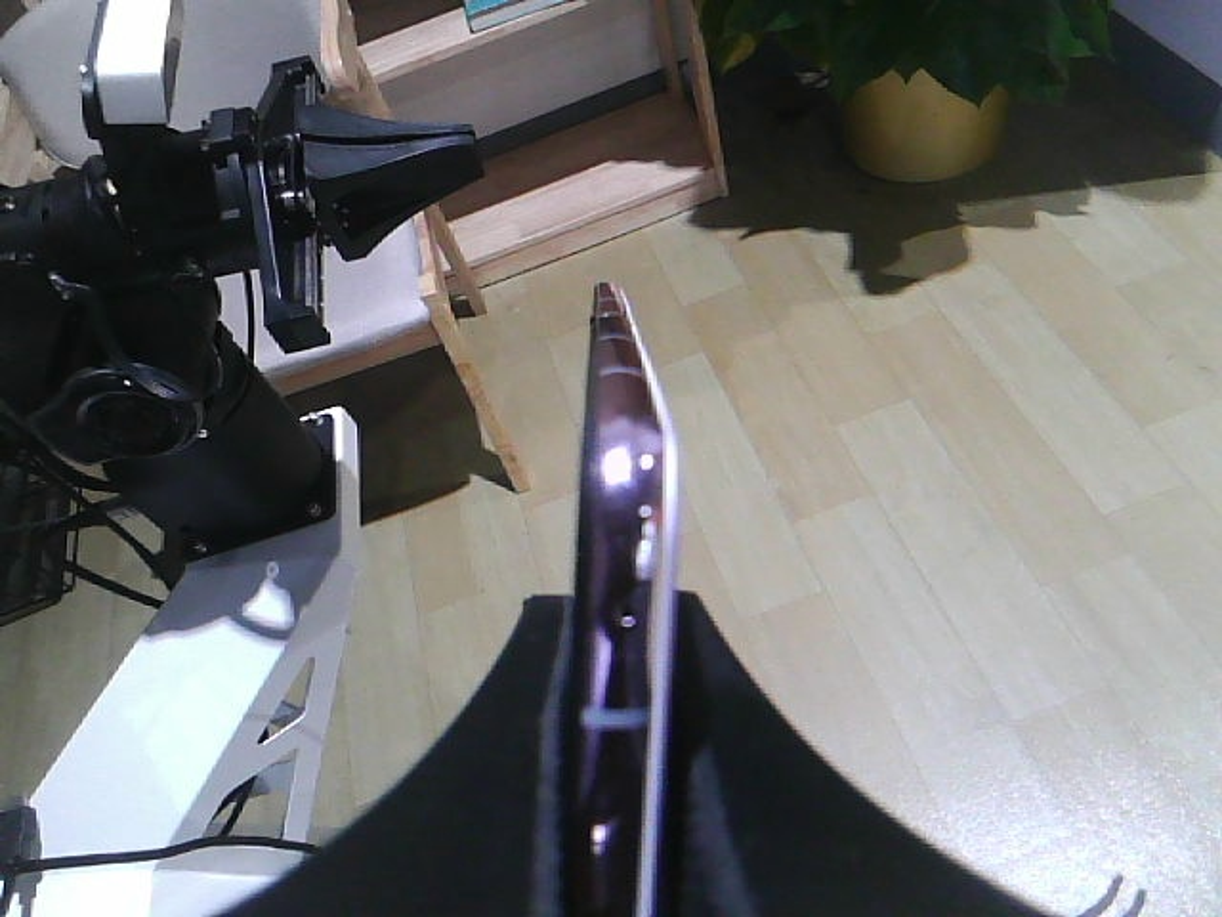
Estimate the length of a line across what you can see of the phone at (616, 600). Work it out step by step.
True size ≈ 1.1 cm
Endpoints: (575, 599), (673, 603)
Size in the image = √((673 − 575)² + (603 − 599)²) = 98 px
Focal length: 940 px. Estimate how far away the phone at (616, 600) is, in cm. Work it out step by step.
Distance = focal length × true size ÷ size in the image = 940 × 1.1 ÷ 98 = 10.6 cm
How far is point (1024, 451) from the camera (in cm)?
135.5
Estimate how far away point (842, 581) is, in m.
1.297
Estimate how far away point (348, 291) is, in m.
1.271
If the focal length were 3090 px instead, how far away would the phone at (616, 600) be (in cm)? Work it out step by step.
Distance = focal length × true size ÷ size in the image = 3090 × 1.1 ÷ 98 = 34.7 cm
